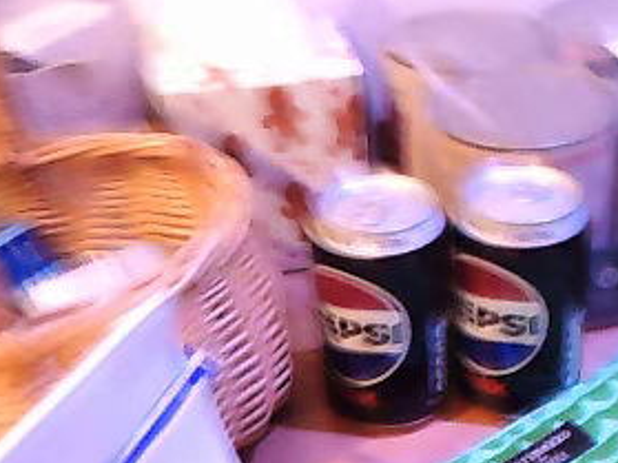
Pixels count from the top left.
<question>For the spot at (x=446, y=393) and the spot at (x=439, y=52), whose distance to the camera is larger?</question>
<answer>It would be the spot at (x=439, y=52).</answer>
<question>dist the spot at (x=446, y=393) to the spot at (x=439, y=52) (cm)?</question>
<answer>~21 centimetres</answer>
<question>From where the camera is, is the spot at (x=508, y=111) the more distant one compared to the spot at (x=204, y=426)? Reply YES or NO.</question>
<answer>YES</answer>
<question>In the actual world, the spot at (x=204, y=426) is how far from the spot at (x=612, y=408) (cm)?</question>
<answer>I'd say 20 centimetres.</answer>
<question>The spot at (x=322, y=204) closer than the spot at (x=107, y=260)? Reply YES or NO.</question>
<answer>YES</answer>
